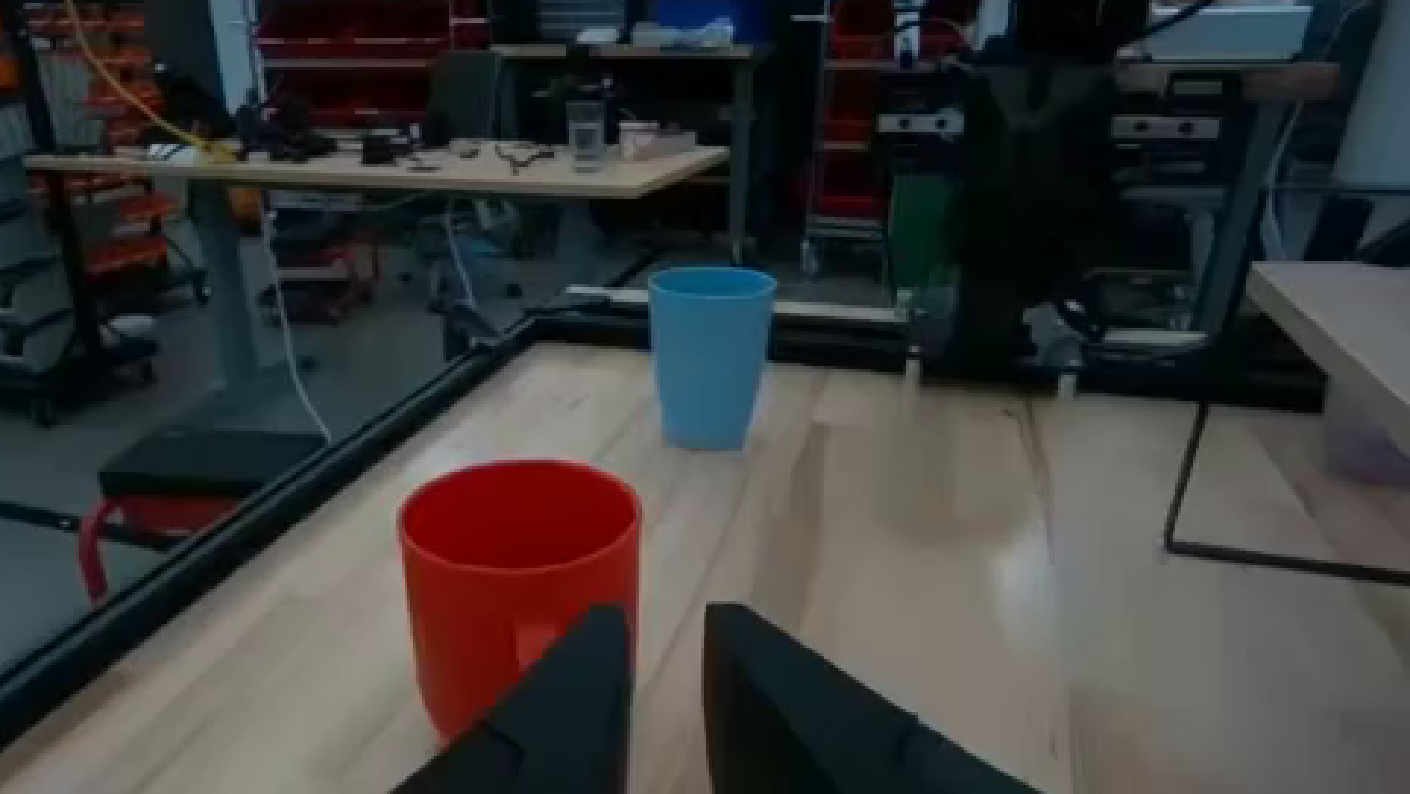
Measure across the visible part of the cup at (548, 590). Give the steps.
True size ≈ 7.8 cm
Edges: (411, 609), (638, 579)
Size in pixels = √((638 - 411)² + (609 - 579)²) = 229 px
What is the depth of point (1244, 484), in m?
0.559
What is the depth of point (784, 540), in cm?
50.3
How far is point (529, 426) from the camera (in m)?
0.650
